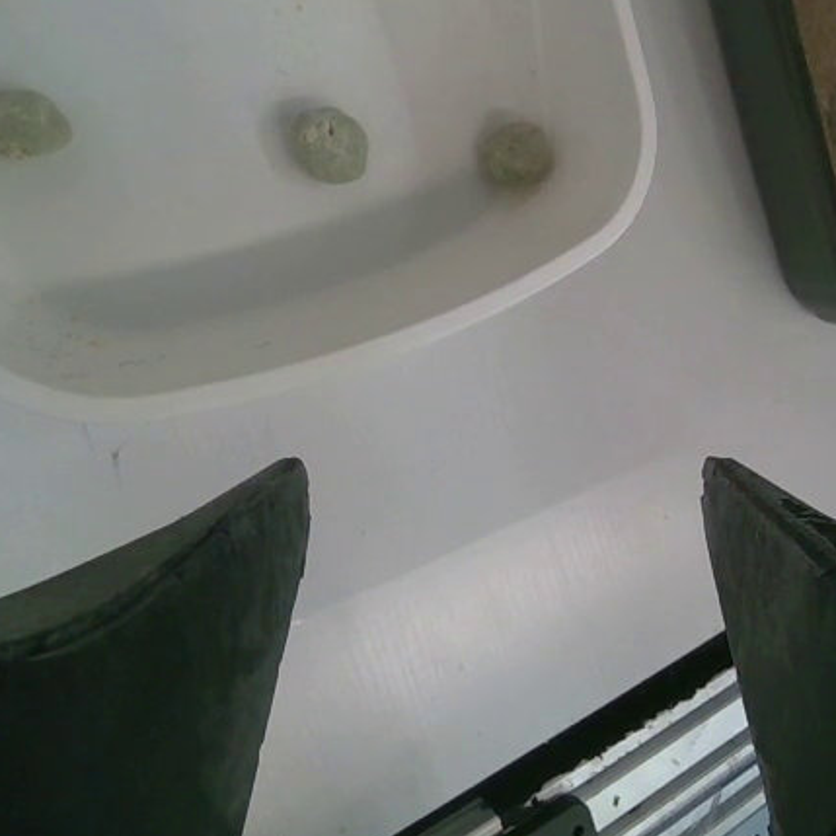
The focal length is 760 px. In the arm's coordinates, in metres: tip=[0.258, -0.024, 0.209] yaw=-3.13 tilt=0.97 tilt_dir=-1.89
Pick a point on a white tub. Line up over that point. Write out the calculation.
White tub: pixel (154, 269)
Going straight down, the gripper lands at: (312, 436)
Gap right in the image ≈ -0.062 m
Gap up in the image ≈ 0.068 m
Image right, in the arm's axes = (cos(yaw), sin(yaw)) = (cos(-3.13), sin(-3.13)) = (-1.000, -0.012)
Image up, in the arm's axes = (-sin(yaw), cos(yaw)) = (0.012, -1.000)
Move = gap right * image right + gap up * image up = -0.062 * (-1.000, -0.012) + 0.068 * (0.012, -1.000) = (0.063, -0.067) m
Target = tip + move = (0.258, -0.024) + (0.063, -0.067) = (0.321, -0.091) m
Distance to move = sqrt(0.063^2 + (-0.067)^2) = 0.092 m
Lined up already (within 0.02 m)? 0.092 >= 0.02, so no
